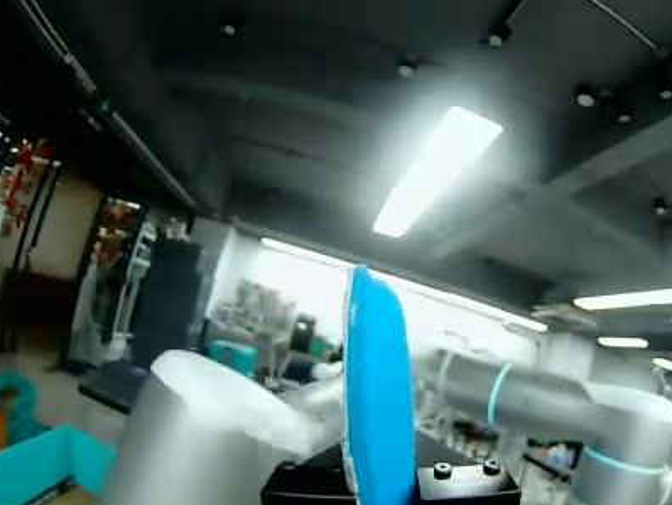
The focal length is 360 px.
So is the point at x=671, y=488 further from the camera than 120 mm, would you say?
yep

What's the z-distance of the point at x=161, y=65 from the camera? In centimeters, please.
Roughly 277.5 cm.

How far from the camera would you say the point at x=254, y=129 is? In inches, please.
I'd say 168.4 in.

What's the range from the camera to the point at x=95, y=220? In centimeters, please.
Estimated at 360.1 cm.

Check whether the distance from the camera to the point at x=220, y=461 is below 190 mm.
yep

